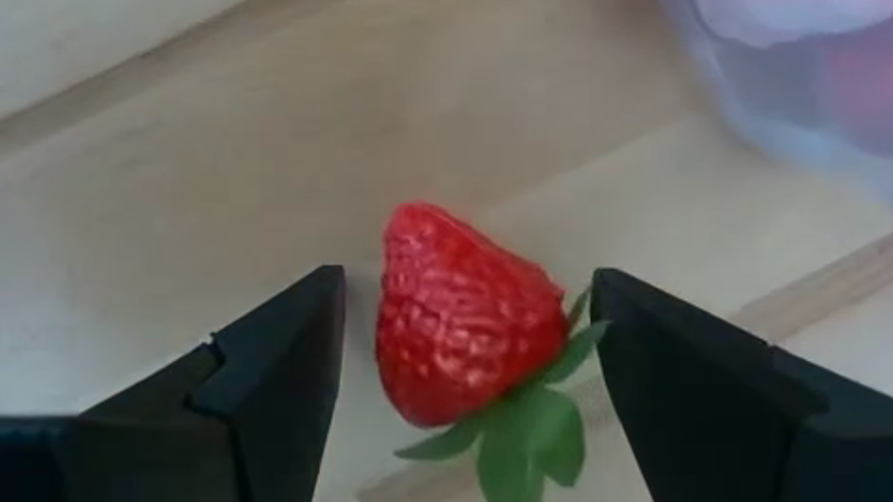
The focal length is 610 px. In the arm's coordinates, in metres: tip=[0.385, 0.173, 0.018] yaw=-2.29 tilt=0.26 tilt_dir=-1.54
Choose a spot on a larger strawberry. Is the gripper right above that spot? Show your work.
Larger strawberry: at (474, 324)
Spot straight below the gripper: (471, 294)
Gap right in the image ≈ -0.004 m
Gap up in the image ≈ 0.000 m
Image right, in the arm's axes = (cos(yaw), sin(yaw)) = (cos(-2.29), sin(-2.29)) = (-0.659, -0.752)
Image up, in the arm's axes = (-sin(yaw), cos(yaw)) = (0.752, -0.659)
Move = gap right * image right + gap up * image up = -0.004 * (-0.659, -0.752) + 0.000 * (0.752, -0.659) = (0.003, 0.003) m
New position = tip + move = (0.385, 0.173) + (0.003, 0.003) = (0.388, 0.176) m
Length of the move = sqrt(0.003^2 + 0.003^2) = 0.004 m
Lined up (within 0.02 m)? 0.004 < 0.02, so yes
